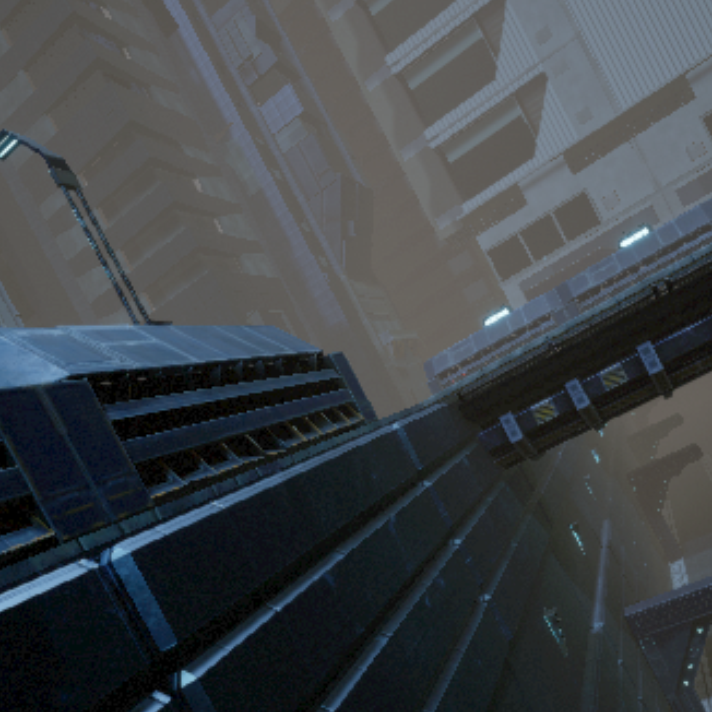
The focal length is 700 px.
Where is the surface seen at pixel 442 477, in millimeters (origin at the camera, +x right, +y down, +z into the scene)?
(1324, 1884, 10472)

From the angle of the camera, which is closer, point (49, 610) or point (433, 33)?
point (49, 610)

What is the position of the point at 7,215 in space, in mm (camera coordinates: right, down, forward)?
(-20692, -7949, 44568)

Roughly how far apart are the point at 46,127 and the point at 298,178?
1614cm

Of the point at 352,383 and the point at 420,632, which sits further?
the point at 352,383

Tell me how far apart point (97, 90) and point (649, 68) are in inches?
1367

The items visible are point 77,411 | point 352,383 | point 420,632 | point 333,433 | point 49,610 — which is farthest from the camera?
point 352,383

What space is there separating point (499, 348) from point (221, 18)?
38217 millimetres

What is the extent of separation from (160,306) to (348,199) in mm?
16522

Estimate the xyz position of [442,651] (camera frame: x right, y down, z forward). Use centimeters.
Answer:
(98, 337, 747)

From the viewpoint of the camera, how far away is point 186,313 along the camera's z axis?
42.7 metres

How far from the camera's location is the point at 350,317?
1930 inches

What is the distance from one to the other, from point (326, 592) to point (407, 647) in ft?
4.50

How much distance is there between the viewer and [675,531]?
37.3 metres

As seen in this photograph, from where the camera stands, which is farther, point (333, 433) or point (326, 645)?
point (333, 433)

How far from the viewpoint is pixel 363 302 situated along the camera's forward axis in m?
52.7

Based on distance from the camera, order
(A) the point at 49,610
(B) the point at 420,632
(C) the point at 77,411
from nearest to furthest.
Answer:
(A) the point at 49,610 < (C) the point at 77,411 < (B) the point at 420,632

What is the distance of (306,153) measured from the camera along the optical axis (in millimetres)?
52550

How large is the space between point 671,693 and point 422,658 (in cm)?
1332

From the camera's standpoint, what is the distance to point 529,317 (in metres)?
27.2

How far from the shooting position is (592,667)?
1279 centimetres

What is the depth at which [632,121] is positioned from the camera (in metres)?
52.1

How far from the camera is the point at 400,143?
5833cm
